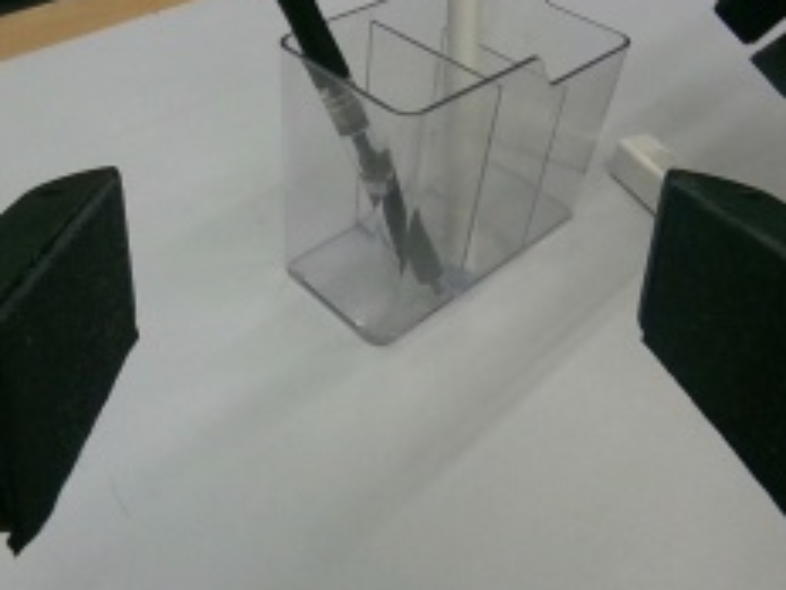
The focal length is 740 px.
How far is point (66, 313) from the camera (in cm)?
8.5
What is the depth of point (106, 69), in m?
0.418
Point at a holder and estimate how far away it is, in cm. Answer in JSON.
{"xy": [486, 123], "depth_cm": 23.4}
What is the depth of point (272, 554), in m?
0.216
